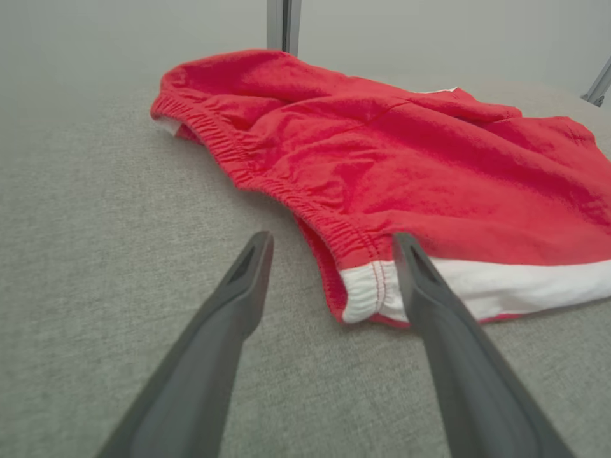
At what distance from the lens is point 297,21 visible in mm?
579

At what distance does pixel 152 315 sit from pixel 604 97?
1.40 metres

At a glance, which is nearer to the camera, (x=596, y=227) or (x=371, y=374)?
(x=371, y=374)

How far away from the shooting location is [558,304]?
5.69 inches

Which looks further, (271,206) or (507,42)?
(507,42)

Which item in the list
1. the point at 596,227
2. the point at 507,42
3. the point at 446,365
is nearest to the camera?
the point at 446,365

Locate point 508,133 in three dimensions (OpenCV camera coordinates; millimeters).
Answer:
(168, -80, 238)

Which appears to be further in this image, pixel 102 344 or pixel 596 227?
pixel 596 227

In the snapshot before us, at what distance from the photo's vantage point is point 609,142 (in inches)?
11.71

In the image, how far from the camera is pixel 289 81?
23.8 cm

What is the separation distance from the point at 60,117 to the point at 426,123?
0.891ft

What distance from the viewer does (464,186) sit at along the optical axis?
195mm

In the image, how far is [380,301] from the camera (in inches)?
4.73

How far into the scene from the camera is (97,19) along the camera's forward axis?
50.1 cm

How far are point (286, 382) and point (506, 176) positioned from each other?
0.20 metres

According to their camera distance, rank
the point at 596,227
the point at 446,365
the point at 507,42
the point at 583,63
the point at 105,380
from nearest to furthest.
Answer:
the point at 446,365
the point at 105,380
the point at 596,227
the point at 507,42
the point at 583,63

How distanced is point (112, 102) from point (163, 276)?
0.655 feet

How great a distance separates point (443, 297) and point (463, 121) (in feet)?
0.66

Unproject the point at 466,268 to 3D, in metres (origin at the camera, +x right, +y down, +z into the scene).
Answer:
(0.075, 0.018, 0.137)

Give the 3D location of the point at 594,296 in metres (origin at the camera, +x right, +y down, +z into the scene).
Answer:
(0.157, 0.038, 0.150)

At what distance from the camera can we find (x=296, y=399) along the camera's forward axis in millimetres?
117

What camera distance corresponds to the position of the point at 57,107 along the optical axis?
25.8 centimetres

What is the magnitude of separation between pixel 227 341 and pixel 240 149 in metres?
0.13
